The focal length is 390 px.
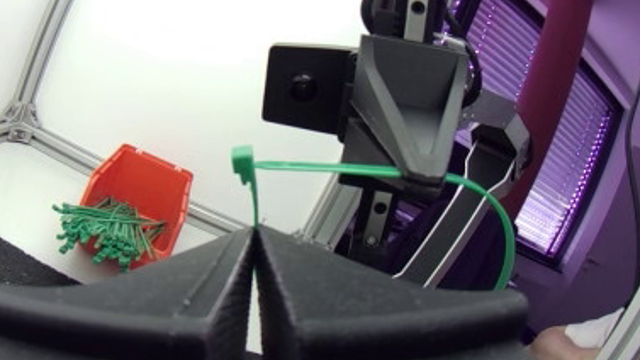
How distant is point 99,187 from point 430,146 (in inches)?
21.09

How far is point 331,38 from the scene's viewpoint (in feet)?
2.509

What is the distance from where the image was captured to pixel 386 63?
6.12 inches

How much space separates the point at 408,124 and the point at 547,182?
11.656ft

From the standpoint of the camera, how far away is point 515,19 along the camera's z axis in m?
2.646

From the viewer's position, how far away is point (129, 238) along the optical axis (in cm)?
44.8

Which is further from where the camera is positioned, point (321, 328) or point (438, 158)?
point (438, 158)

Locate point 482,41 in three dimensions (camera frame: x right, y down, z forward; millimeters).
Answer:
(1291, -1006, 2645)

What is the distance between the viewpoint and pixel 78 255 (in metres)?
0.464

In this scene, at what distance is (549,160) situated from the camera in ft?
9.815

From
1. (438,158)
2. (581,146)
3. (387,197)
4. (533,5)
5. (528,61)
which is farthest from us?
(581,146)

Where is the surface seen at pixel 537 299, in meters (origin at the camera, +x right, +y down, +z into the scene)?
(2.044, 1.144, 3.055)

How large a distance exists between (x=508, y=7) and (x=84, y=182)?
122.34 inches

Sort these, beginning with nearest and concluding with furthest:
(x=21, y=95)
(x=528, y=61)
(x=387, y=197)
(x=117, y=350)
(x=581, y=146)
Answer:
(x=117, y=350) < (x=387, y=197) < (x=21, y=95) < (x=528, y=61) < (x=581, y=146)

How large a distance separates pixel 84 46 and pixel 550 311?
4059 millimetres

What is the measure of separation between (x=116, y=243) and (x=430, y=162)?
389mm

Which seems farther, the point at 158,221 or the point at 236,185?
the point at 236,185

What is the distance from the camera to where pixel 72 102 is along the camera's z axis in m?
0.685

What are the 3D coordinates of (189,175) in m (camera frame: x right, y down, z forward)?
(-0.235, -0.005, 0.667)

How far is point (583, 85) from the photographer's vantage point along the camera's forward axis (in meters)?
2.874

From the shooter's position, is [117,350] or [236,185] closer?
[117,350]

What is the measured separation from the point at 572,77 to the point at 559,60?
168 mm

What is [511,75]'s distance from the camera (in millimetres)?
2765
